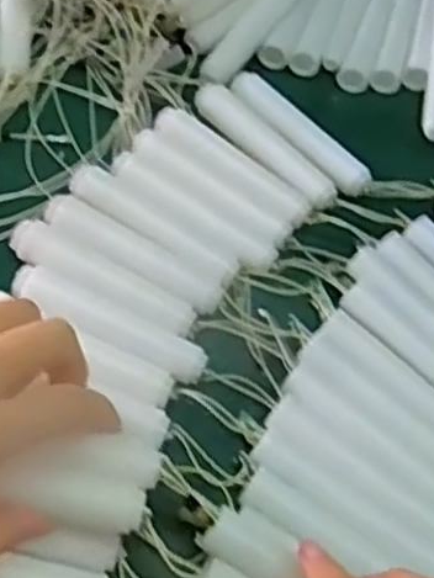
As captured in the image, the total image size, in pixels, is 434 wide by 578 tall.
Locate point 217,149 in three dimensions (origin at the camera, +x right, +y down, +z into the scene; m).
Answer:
(0.000, -0.070, 0.428)

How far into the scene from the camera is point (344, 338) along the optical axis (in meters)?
0.383

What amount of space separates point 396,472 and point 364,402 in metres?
0.031

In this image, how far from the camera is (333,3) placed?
1.661 feet

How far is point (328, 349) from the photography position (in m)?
0.378

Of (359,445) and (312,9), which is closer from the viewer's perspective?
(359,445)

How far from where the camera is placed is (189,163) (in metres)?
0.420

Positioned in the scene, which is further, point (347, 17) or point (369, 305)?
point (347, 17)

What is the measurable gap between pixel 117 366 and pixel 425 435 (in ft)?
0.438

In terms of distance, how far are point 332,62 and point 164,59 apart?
0.329ft

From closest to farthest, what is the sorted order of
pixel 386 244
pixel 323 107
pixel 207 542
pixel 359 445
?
pixel 207 542 → pixel 359 445 → pixel 386 244 → pixel 323 107

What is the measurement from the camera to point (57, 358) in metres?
0.301

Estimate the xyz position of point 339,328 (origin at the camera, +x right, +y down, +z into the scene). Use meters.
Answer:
(0.053, 0.017, 0.384)

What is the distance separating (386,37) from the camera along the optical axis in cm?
49.9

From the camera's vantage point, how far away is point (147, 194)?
40.5 cm

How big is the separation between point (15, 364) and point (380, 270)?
7.52 inches

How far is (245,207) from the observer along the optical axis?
0.414 m

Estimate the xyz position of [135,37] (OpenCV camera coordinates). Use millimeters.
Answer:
(-45, -139, 462)

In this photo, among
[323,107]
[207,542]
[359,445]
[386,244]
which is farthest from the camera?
[323,107]

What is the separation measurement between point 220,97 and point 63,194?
0.107 meters

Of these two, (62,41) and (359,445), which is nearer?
(359,445)

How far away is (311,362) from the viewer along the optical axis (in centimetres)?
37.2

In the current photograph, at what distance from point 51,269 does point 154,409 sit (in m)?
0.079
